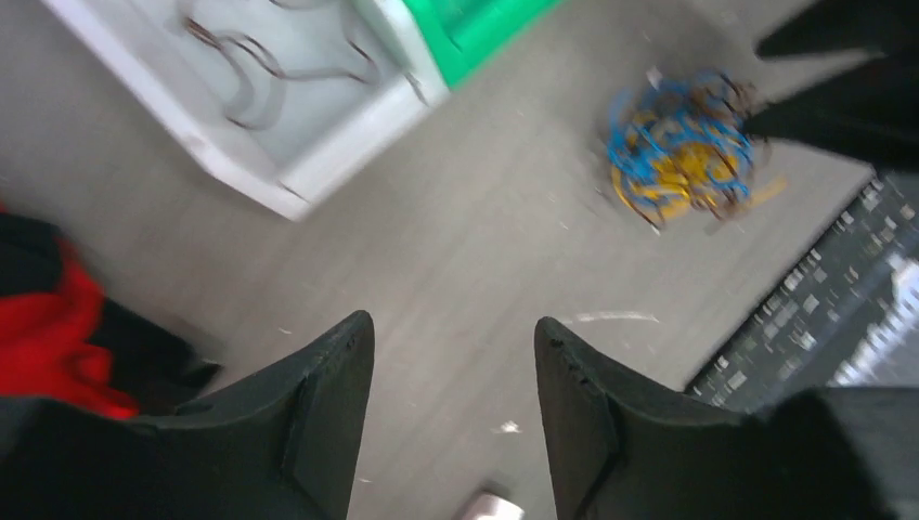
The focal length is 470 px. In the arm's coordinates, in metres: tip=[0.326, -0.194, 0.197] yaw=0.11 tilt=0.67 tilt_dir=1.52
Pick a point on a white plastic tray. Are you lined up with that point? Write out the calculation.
White plastic tray: pixel (329, 140)
Where the gripper would land if it went straight down: (423, 233)
Offset right in the picture ~ -0.052 m
Offset up in the picture ~ 0.060 m
Picture right, in the arm's axes = (cos(yaw), sin(yaw)) = (cos(0.11), sin(0.11)) = (0.994, 0.110)
Picture up, in the arm's axes = (-sin(yaw), cos(yaw)) = (-0.110, 0.994)
Move = offset right * picture right + offset up * picture up = -0.052 * (0.994, 0.110) + 0.060 * (-0.110, 0.994) = (-0.058, 0.054) m
New position = tip + move = (0.326, -0.194) + (-0.058, 0.054) = (0.268, -0.140) m
Length of the move = sqrt((-0.058)**2 + 0.054**2) = 0.079 m
Lined up (within 0.02 m)? 0.079 >= 0.02, so no
